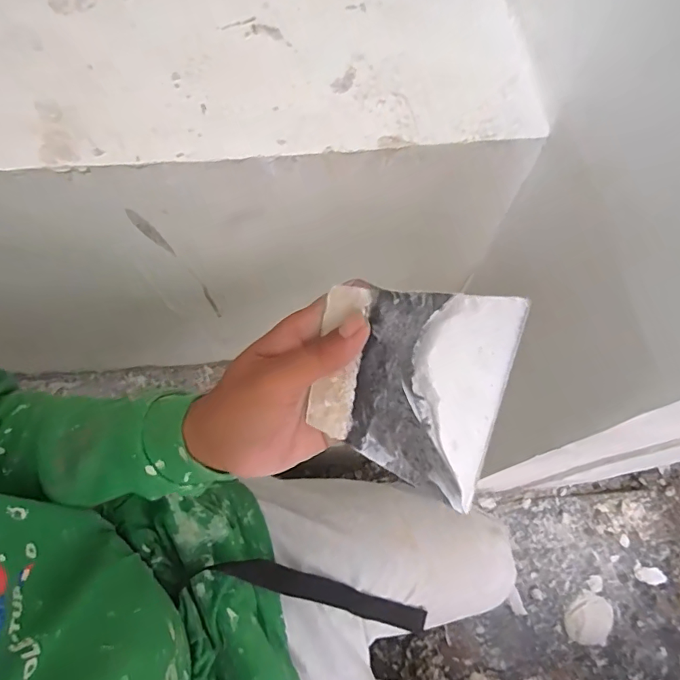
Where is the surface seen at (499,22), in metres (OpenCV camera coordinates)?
(0.122, -0.243, 0.360)

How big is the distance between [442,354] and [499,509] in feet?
2.14

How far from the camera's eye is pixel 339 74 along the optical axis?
33.9cm

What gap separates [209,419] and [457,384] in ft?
0.44

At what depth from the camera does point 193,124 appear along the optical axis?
12.68 inches

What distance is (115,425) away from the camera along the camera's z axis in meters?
0.32

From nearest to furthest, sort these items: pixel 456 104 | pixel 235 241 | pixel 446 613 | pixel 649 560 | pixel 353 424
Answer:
1. pixel 353 424
2. pixel 456 104
3. pixel 235 241
4. pixel 446 613
5. pixel 649 560

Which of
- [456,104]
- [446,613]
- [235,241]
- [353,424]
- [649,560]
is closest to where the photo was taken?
[353,424]

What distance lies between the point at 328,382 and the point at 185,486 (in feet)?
0.40

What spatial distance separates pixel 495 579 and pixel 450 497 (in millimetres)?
351

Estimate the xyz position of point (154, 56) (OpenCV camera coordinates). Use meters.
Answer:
(-0.132, -0.202, 0.336)

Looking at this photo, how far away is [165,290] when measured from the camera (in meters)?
0.47

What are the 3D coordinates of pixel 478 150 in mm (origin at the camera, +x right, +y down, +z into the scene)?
(97, -132, 330)

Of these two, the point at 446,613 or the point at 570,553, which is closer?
the point at 446,613

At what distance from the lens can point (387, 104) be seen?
330mm

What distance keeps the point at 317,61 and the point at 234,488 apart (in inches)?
16.79

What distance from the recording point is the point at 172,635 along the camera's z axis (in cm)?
37.7

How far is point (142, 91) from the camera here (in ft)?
1.09

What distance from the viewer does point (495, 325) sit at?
218 millimetres

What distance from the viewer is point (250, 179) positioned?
0.33m

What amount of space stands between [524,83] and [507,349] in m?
0.23

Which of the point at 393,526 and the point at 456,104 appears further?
the point at 393,526

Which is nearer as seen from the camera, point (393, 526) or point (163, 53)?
point (163, 53)
